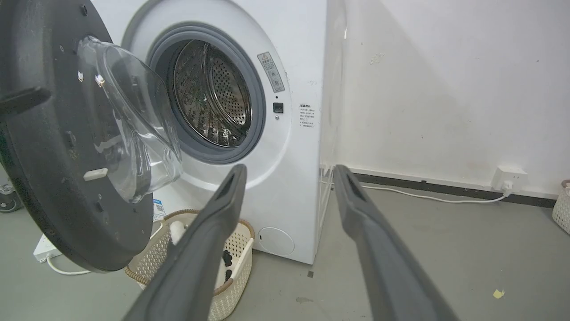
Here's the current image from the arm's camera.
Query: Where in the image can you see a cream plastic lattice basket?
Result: (147,262)
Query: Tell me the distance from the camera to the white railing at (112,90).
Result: This image doesn't seem to have a white railing in it.
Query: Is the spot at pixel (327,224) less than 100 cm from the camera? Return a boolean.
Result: true
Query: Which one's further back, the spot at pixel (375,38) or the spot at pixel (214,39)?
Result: the spot at pixel (375,38)
